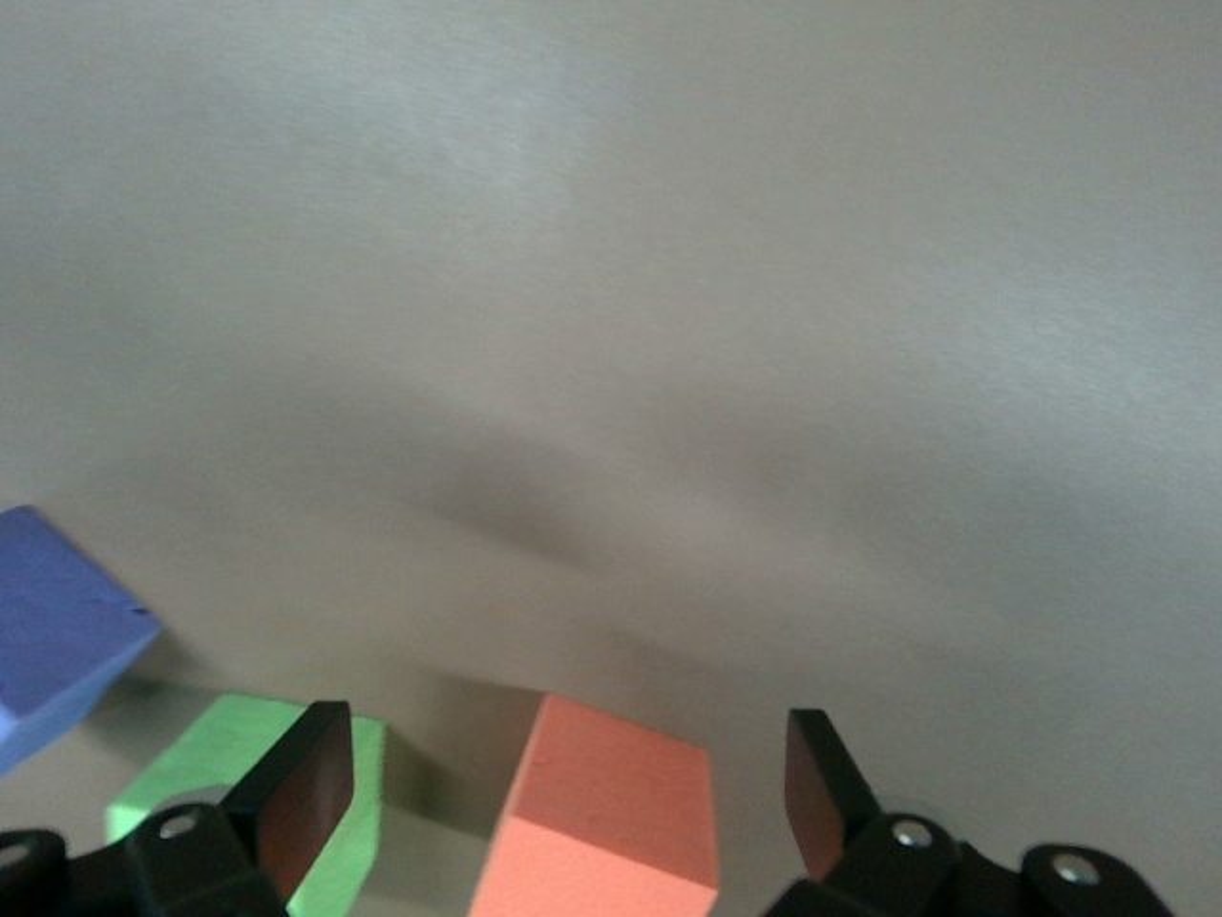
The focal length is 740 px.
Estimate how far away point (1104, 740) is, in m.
0.246
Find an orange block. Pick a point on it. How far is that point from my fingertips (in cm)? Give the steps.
Where the fingertips would meet: at (570, 746), depth ≈ 16.4 cm
Orange block: at (600, 822), depth ≈ 20.7 cm
Ahead = object depth − fingertip depth = 20.7 − 16.4 = 4.3 cm
Right of the fingertips ≈ 0.6 cm
Down from the fingertips ≈ 3.8 cm
Straight-line distance = √(ahead² + right² + down²) = √(4.3² + 0.6² + 3.8²) = 5.8 cm
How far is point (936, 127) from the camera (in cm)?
20.1
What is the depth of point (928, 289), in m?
0.212
